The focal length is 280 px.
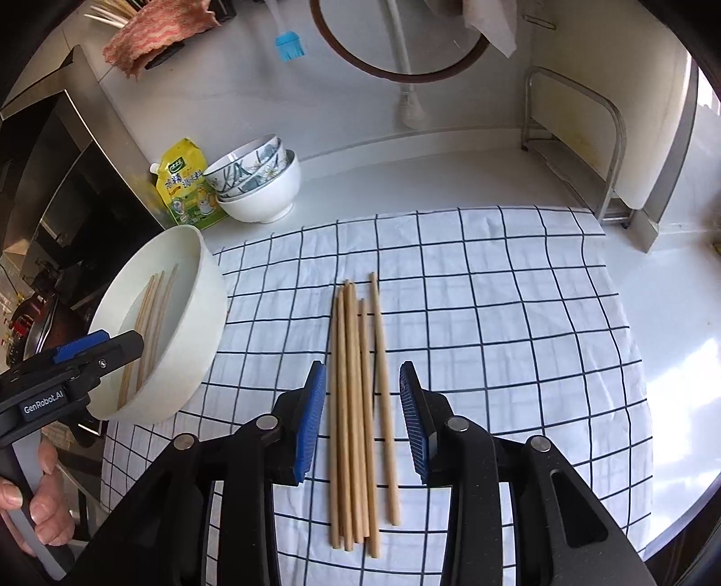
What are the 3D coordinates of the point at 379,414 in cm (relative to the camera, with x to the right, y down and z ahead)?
(1.4, 8.7, 21.6)

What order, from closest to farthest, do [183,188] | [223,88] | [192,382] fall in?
[192,382], [223,88], [183,188]

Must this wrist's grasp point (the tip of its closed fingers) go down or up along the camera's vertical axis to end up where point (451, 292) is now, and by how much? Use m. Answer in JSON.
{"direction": "up", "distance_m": 0.051}

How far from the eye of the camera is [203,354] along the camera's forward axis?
25.4cm

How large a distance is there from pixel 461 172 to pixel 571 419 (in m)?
0.356

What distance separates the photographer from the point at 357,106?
0.342 metres

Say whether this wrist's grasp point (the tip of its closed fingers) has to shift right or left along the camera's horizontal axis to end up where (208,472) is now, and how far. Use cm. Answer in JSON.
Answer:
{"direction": "left", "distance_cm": 4.7}

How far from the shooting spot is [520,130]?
0.347 meters

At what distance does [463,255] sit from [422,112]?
24.7 cm

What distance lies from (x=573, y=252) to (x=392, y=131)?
323 mm

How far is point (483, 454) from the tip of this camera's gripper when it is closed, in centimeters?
7.4

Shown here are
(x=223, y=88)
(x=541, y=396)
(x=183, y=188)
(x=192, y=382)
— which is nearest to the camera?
(x=541, y=396)

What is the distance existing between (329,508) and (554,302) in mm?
274

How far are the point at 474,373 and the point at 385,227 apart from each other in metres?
0.180

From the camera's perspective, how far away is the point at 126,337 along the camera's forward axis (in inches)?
5.01

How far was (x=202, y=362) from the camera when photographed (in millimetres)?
255

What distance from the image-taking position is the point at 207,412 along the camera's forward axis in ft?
0.823

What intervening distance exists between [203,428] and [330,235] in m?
0.265

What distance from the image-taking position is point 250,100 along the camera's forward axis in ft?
1.030

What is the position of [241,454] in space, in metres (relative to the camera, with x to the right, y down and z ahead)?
(-0.033, 0.040, 0.062)

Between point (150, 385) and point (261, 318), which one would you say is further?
point (261, 318)

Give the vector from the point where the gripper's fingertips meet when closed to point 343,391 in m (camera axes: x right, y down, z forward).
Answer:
(-0.017, 0.034, 0.096)

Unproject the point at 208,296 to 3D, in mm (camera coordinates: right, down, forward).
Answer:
(-163, -12, 261)

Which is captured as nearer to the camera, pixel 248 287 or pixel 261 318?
pixel 261 318

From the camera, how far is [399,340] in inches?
9.73

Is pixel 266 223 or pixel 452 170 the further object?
pixel 266 223

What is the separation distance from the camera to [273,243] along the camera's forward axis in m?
0.343
